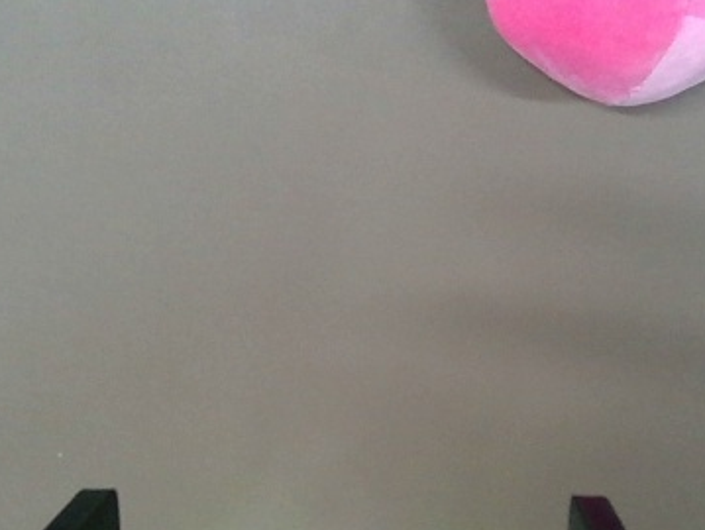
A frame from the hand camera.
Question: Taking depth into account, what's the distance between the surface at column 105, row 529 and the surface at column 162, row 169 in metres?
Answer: 0.507

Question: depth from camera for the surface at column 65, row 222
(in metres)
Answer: 0.650

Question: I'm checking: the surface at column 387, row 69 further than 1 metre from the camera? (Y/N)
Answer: N

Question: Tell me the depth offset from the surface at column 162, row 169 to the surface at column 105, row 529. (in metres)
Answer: -0.479

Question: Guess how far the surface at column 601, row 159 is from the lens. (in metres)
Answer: 0.586

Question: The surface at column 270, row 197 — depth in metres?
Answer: 0.624

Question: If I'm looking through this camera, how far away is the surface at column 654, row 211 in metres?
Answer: 0.591

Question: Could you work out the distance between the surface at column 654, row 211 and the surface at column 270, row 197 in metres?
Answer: 0.309

